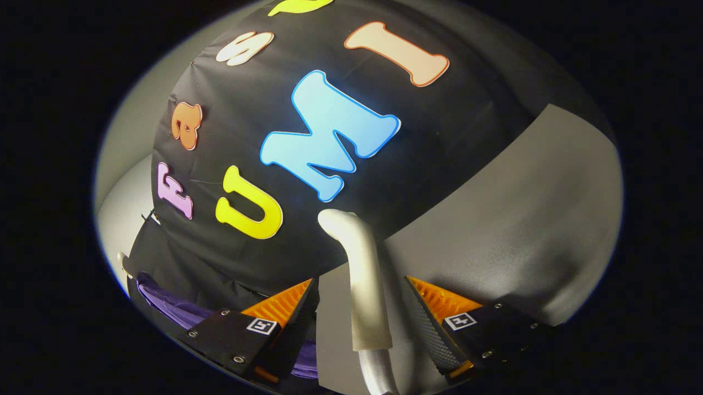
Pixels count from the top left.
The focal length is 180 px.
**Question:** the depth at point [210, 270]?
**Answer:** 29.3 inches.

**Question:** Is the camera closer to point [391, 171] than to point [418, 106]? Answer yes or no.
**Answer:** No.

**Question:** Straight-line distance, point [283, 232] to point [210, 270]?
**Answer:** 26.9 inches.

**Question:** How much more depth does point [283, 232] have than point [419, 224]?
**Answer:** 17.1 inches.

**Question:** What distance separates point [404, 140] from the camera?
**Answer:** 17.6 inches.

**Question:** Based on this photo, what's the distance between point [418, 106] and point [404, 140]?
**Answer:** 4.5 inches.

**Question:** What's the spatial distance between point [452, 261] and point [419, 224]?
**Answer:** 2.9 inches.

